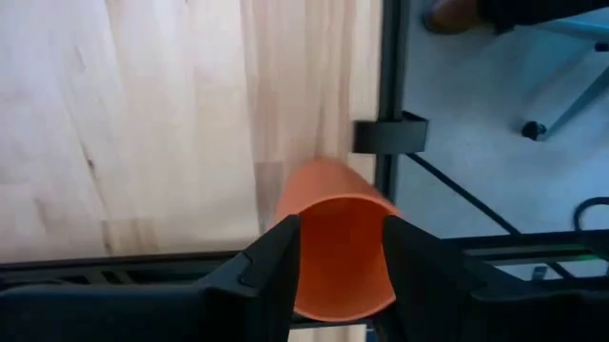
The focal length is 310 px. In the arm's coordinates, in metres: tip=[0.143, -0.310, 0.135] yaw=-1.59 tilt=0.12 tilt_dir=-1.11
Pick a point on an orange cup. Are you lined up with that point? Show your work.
Orange cup: pixel (345, 290)
Going straight down, the gripper lands at: (300, 145)
Error right in the picture ~ 0.018 m
Error up in the picture ~ -0.070 m
Picture right, in the arm's axes = (cos(yaw), sin(yaw)) = (cos(-1.59), sin(-1.59)) = (-0.019, -1.000)
Picture up, in the arm's axes = (-sin(yaw), cos(yaw)) = (1.000, -0.019)
Move = error right * picture right + error up * picture up = 0.018 * (-0.019, -1.000) + (-0.070) * (1.000, -0.019) = (-0.070, -0.017) m
New position = tip + move = (0.143, -0.310) + (-0.070, -0.017) = (0.073, -0.327) m
Distance to move = sqrt((-0.070)**2 + (-0.017)**2) = 0.072 m
Lined up (within 0.02 m)? 0.072 >= 0.02, so no
